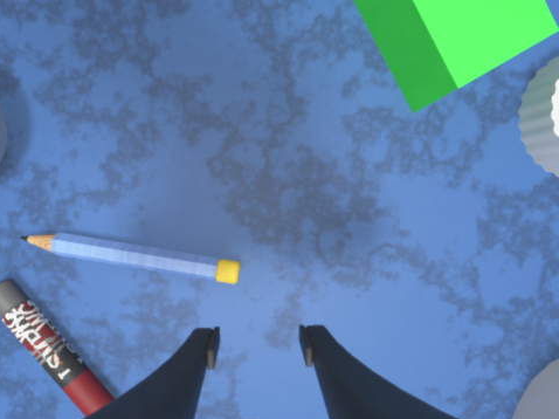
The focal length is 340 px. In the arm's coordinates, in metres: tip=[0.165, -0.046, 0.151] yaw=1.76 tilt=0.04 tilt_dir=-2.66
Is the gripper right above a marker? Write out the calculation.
Marker: at (47, 345)
Spot straight below the gripper: (259, 288)
Gap right in the image ≈ -0.095 m
Gap up in the image ≈ -0.021 m
Image right, in the arm's axes = (cos(yaw), sin(yaw)) = (cos(1.76), sin(1.76)) = (-0.188, 0.982)
Image up, in the arm's axes = (-sin(yaw), cos(yaw)) = (-0.982, -0.188)
Move = gap right · image right + gap up · image up = -0.095 · (-0.188, 0.982) + (-0.021) · (-0.982, -0.188) = (0.038, -0.089) m
Target = tip + move = (0.165, -0.046) + (0.038, -0.089) = (0.203, -0.135) m
Length of the move = √(0.038² + (-0.089)²) = 0.097 m
Lined up (within 0.02 m)? 0.097 ≥ 0.02, so no
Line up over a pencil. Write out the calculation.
Pencil: at (138, 256)
Spot straight below the gripper: (259, 288)
Gap right in the image ≈ -0.053 m
Gap up in the image ≈ 0.017 m
Image right, in the arm's axes = (cos(yaw), sin(yaw)) = (cos(1.76), sin(1.76)) = (-0.188, 0.982)
Image up, in the arm's axes = (-sin(yaw), cos(yaw)) = (-0.982, -0.188)
Move = gap right · image right + gap up · image up = -0.053 · (-0.188, 0.982) + 0.017 · (-0.982, -0.188) = (-0.007, -0.055) m
Target = tip + move = (0.165, -0.046) + (-0.007, -0.055) = (0.158, -0.101) m
Length of the move = √((-0.007)² + (-0.055)²) = 0.055 m
Lined up already (within 0.02 m)? 0.055 ≥ 0.02, so no
